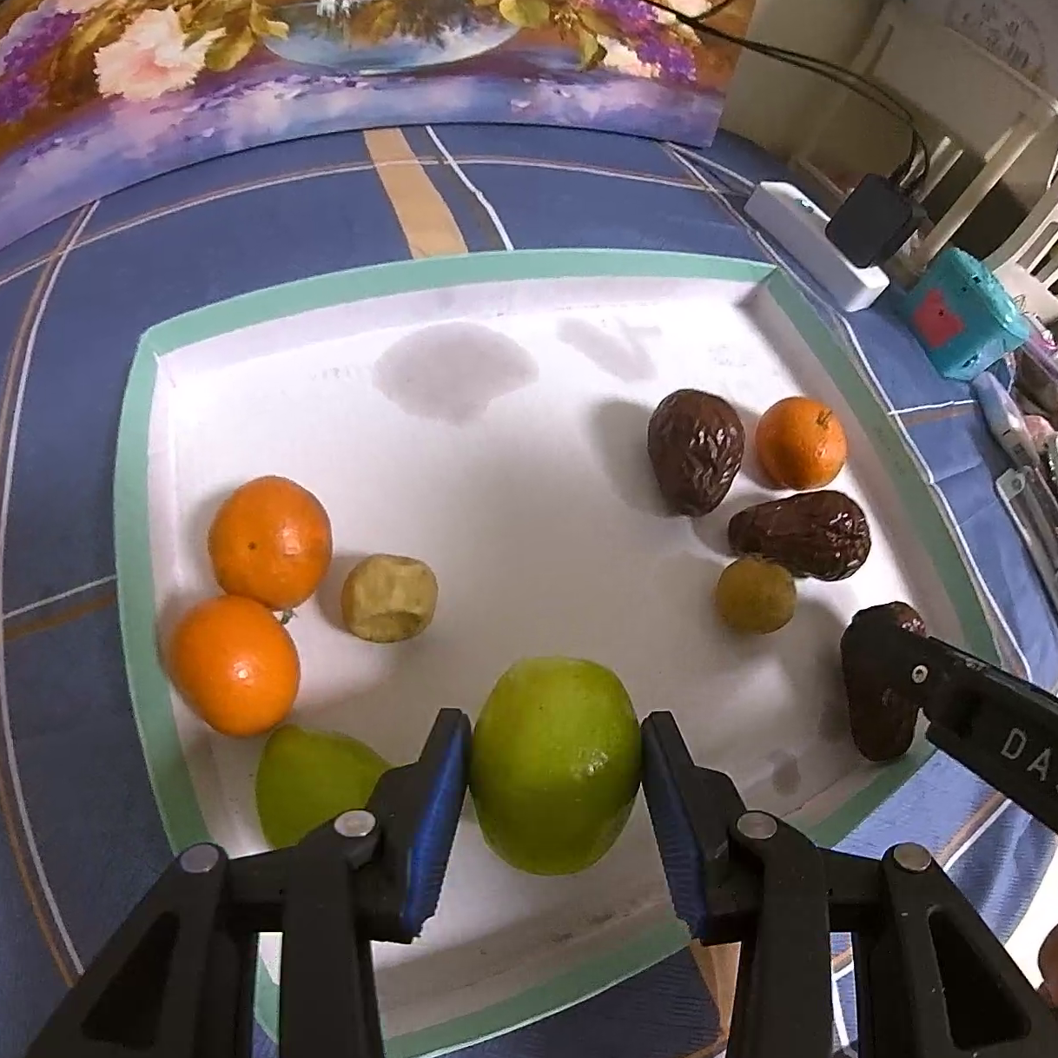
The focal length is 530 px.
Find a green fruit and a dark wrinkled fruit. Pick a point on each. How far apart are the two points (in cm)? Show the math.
Green fruit: at (556, 741), depth ≈ 10.2 cm
Dark wrinkled fruit: at (696, 439), depth ≈ 16.9 cm
Offset in the image plane ≈ 9.2 cm
Depth offset = 16.9 − 10.2 = 6.7 cm
Distance = √(offset in the image plane² + depth offset²) = √(9.2² + 6.7²) = 11.4 cm
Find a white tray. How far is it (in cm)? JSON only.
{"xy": [353, 385], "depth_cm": 17.5}
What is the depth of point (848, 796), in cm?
15.3
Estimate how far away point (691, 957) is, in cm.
13.6
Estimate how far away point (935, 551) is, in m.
0.199
